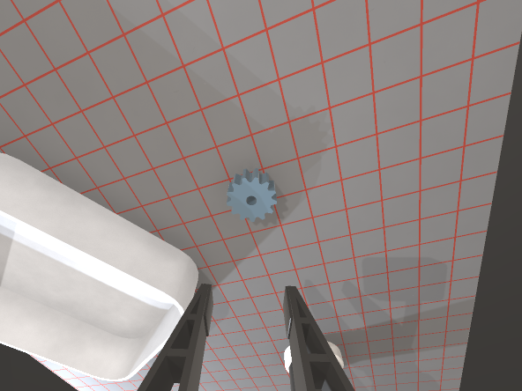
The displacement from the fingertips to the gear in the end-effector frame is 0.2 centimetres to the right, 0.7 centimetres up and 11.5 centimetres forward.
The displacement from the fingertips to the spot at pixel (54,318) in the end-effector frame is 29.1 centimetres to the left, 22.3 centimetres down and 13.1 centimetres forward.
Right now, the bin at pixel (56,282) is 34.2 centimetres from the gripper tips.
Relative to the end effector, the spot at pixel (29,279) falls on the left.
